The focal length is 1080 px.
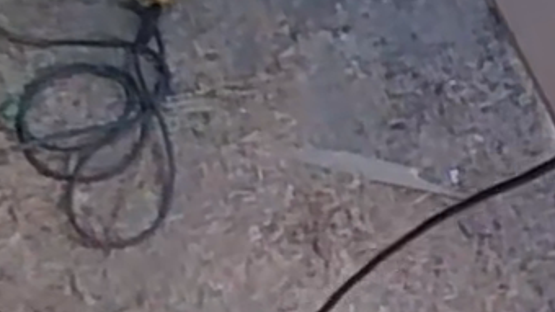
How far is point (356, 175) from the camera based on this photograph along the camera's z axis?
1.381m

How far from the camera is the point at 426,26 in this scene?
151.8 cm

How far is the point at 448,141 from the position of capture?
1.406 meters

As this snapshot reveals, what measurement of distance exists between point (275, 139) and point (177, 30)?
25.8 centimetres

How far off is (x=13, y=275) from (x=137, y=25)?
408 mm

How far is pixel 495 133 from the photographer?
141.0 centimetres

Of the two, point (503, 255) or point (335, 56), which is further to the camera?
point (335, 56)

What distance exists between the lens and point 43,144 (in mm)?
1453

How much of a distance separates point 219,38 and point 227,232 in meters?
0.334

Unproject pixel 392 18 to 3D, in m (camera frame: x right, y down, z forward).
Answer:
(0.166, -0.198, 1.543)

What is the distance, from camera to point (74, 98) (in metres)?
1.554

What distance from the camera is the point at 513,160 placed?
1.386 metres

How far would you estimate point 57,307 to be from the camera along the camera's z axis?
136.1 centimetres

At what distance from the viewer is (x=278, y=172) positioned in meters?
1.414

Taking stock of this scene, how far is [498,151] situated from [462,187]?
0.275 feet

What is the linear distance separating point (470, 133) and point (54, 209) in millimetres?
558

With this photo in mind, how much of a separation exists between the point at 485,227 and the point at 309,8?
0.454m

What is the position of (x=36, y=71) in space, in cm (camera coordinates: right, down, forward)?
(-34.2, -12.2, 157.8)

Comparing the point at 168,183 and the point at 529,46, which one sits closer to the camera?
the point at 529,46

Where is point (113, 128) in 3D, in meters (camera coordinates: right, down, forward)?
(-0.216, -0.037, 1.456)

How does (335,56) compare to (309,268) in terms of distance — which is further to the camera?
(335,56)
